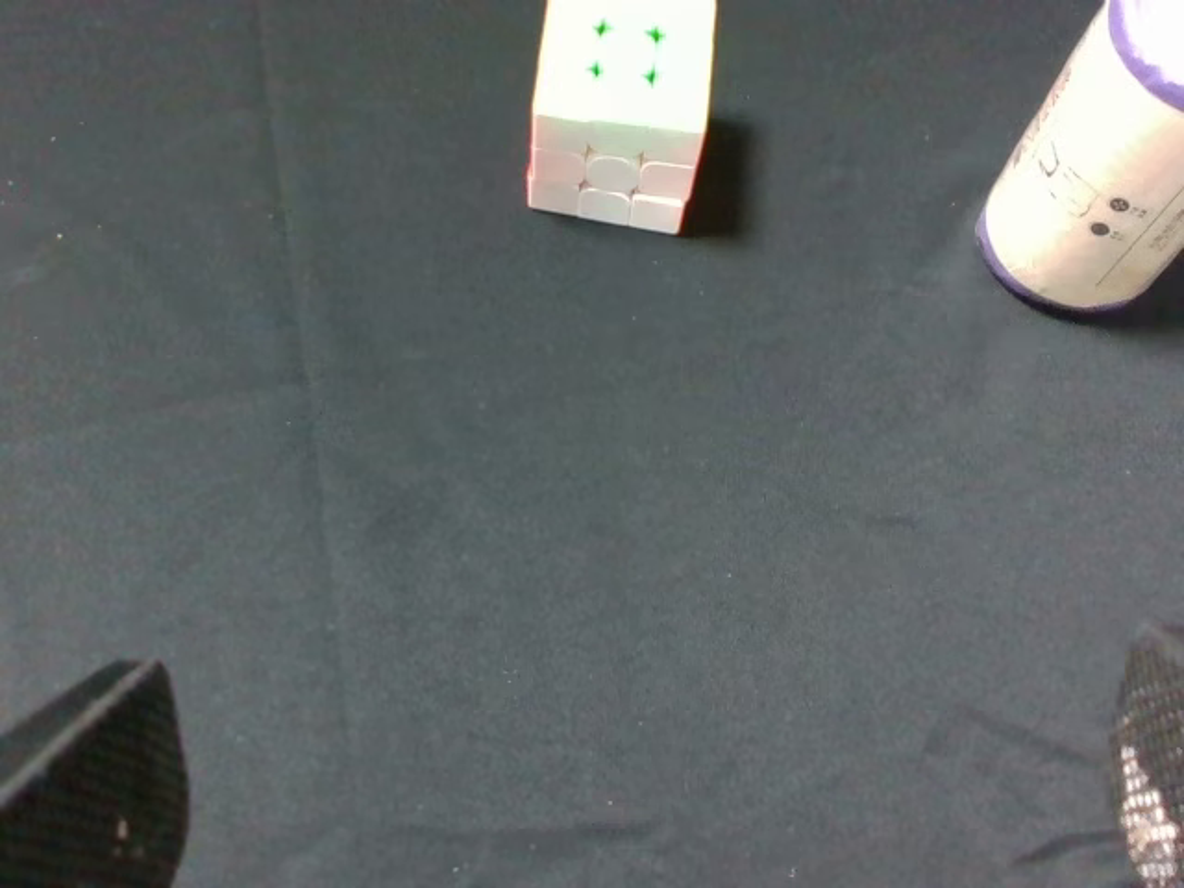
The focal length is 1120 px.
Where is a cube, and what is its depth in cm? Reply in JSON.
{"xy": [622, 87], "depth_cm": 35.7}
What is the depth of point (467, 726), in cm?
32.5
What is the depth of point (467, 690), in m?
0.329
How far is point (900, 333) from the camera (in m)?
0.389
